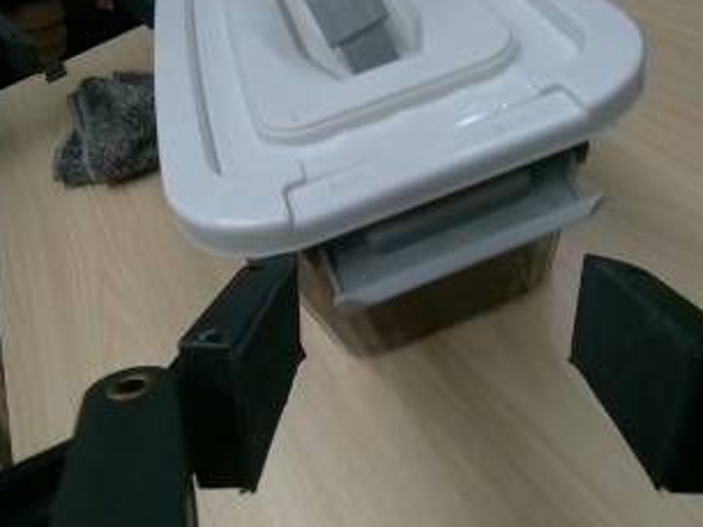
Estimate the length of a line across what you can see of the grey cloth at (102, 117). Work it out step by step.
Actual size ≈ 8.4 cm
Opposite edges: (100, 78), (107, 183)
Size in the image = √((107 − 100)² + (183 − 78)²) = 105 px
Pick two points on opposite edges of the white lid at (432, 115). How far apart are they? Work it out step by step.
Actual size ≈ 16.3 cm
Opposite edges: (157, 115), (621, 115)
Size in the image = 621 − 157 = 464 px
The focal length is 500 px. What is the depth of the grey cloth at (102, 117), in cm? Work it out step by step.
Distance from the camera = focal length × actual size ÷ size in the image = 500 × 8.4 ÷ 105 = 40.0 cm
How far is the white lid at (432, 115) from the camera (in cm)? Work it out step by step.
Distance from the camera = focal length × actual size ÷ size in the image = 500 × 16.3 ÷ 464 = 17.6 cm
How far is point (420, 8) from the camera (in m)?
0.20
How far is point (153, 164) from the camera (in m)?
0.39
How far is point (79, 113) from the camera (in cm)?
39.1
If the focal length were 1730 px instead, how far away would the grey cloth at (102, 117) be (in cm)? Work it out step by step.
Distance from the camera = focal length × actual size ÷ size in the image = 1730 × 8.4 ÷ 105 = 138.4 cm
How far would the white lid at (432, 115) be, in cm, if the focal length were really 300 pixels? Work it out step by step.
Distance from the camera = focal length × actual size ÷ size in the image = 300 × 16.3 ÷ 464 = 10.5 cm
